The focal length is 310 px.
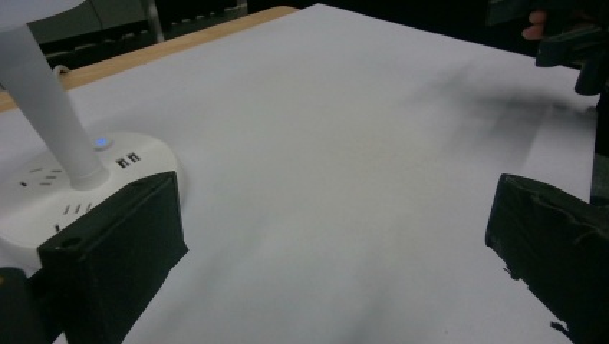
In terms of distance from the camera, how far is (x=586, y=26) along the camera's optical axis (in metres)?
0.264

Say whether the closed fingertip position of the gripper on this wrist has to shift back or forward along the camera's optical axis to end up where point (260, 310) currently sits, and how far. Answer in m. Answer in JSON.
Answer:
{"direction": "forward", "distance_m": 0.072}

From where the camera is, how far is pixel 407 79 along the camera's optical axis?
1.363ft

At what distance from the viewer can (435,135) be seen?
32.3cm

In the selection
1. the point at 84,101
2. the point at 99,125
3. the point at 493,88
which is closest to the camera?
the point at 99,125

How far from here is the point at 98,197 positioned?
0.205m

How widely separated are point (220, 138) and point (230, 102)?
6.8 centimetres

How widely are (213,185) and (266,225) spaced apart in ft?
0.201

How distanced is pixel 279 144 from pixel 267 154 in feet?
0.060

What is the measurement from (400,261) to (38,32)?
1.797 metres

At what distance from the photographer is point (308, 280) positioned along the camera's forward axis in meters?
0.200

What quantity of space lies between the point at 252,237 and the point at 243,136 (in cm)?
12.1

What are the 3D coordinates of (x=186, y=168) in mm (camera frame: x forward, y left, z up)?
(271, 103, 3)

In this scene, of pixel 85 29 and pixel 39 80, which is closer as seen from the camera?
pixel 39 80

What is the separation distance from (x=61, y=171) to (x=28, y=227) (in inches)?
1.92

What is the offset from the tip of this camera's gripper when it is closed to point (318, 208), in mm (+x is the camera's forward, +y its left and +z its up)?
(131, -1, -21)

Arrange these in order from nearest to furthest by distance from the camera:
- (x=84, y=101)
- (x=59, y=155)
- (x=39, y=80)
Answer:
(x=39, y=80) < (x=59, y=155) < (x=84, y=101)

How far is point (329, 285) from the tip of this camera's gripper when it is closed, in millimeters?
107

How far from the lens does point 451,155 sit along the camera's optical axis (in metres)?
0.300

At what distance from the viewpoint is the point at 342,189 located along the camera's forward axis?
10.25 inches

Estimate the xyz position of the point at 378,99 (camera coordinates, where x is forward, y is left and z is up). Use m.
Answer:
(0.373, -0.088, 0.087)

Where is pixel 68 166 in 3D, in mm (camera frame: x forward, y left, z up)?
(196, 150, 3)

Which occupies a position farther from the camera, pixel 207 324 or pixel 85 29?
pixel 85 29

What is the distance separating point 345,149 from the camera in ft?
0.984

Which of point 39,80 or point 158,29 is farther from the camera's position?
point 158,29

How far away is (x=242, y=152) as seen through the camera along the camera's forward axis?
11.46 inches

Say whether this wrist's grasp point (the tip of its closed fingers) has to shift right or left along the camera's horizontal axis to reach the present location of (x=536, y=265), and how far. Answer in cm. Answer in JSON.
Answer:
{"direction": "right", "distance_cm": 4.5}
